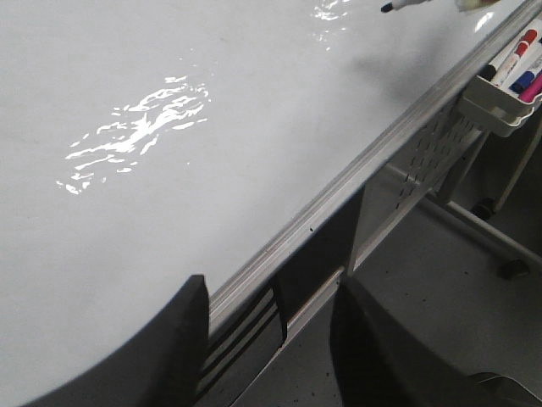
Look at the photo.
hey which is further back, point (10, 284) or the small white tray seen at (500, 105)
The small white tray seen at (500, 105), by depth.
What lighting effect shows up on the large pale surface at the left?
Bright, streaky glare
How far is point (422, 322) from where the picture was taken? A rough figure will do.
About 107 centimeters from the camera.
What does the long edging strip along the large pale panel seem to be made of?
Metal, probably aluminium
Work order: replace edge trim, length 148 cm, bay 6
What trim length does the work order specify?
The work order specifies a trim length of 148 cm.
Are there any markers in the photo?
Yes, at the upper right.
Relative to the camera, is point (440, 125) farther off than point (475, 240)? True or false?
false
